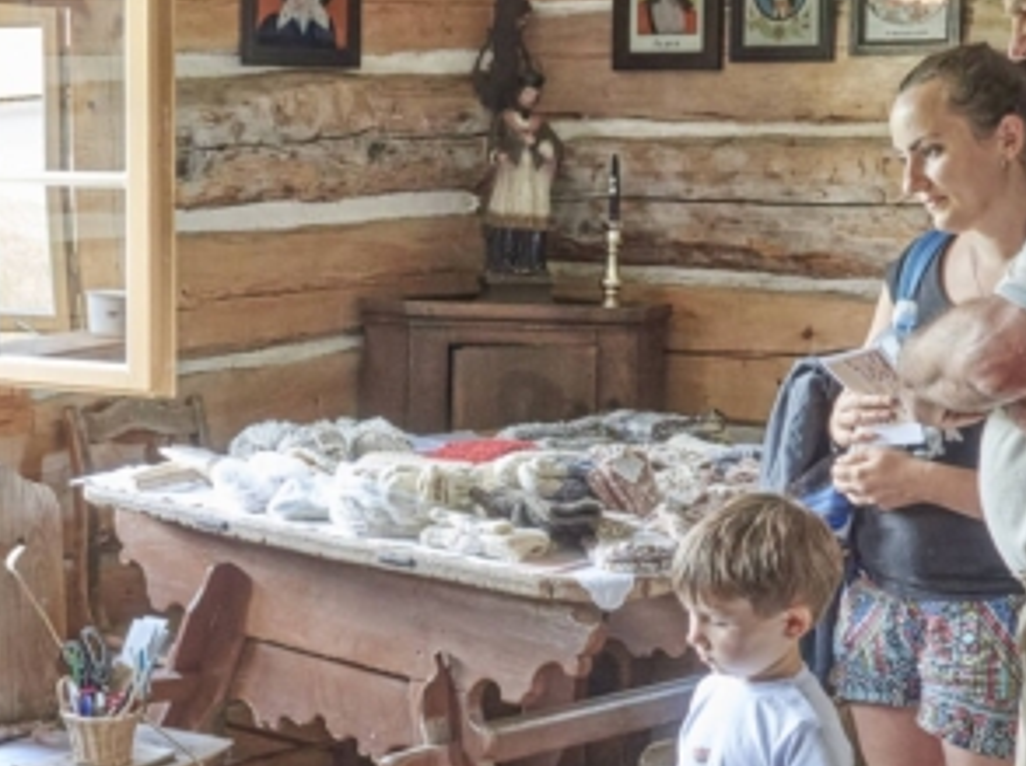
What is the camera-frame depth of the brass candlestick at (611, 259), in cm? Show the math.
Edge pixels: (612, 220), (612, 308)
Real size across the view: about 19.8 cm
Apparent size = 308 - 220 = 88 px
Focal length: about 2420 px
Depth = focal length * real size / apparent size = 2420 * 19.8 / 88 = 544.5 cm
